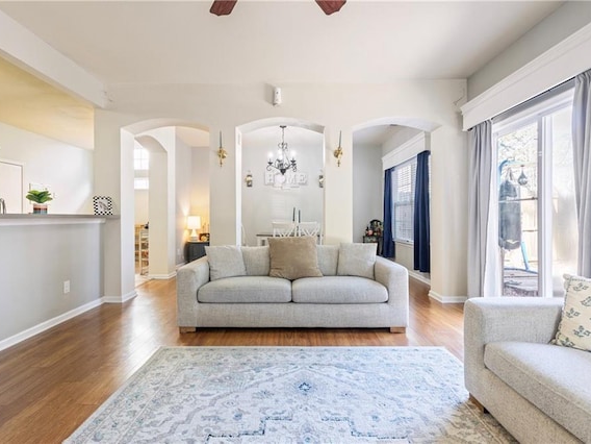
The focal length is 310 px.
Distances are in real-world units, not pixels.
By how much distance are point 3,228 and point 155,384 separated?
77.0 inches

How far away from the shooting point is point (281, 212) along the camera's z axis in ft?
24.5

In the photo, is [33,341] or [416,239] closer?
[33,341]

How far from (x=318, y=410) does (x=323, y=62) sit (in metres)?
3.34

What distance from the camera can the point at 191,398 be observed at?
1.82 meters

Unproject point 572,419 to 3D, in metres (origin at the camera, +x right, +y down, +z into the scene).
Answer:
(1.00, 0.71, 1.15)

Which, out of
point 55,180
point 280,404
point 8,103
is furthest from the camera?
point 55,180

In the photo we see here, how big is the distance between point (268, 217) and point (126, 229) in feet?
12.4

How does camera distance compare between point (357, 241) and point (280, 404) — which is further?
point (357, 241)

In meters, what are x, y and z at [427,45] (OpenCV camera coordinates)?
(1.33, -1.78, 3.16)

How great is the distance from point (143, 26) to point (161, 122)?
4.58 feet

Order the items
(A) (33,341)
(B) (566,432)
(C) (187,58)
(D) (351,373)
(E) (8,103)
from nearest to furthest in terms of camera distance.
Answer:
1. (B) (566,432)
2. (D) (351,373)
3. (A) (33,341)
4. (C) (187,58)
5. (E) (8,103)

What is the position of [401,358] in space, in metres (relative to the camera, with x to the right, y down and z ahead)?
(0.81, 1.05, 2.40)

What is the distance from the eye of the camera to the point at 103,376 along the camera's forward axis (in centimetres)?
208

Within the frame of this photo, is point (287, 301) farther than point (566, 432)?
Yes

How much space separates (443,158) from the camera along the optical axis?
4.01m

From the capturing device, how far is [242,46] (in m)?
3.12

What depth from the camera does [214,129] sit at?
392 cm

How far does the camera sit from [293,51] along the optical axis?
3.23 m

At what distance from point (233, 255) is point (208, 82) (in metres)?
2.26

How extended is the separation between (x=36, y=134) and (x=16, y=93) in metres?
2.81

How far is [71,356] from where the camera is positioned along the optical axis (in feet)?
7.78

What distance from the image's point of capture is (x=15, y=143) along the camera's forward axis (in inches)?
234
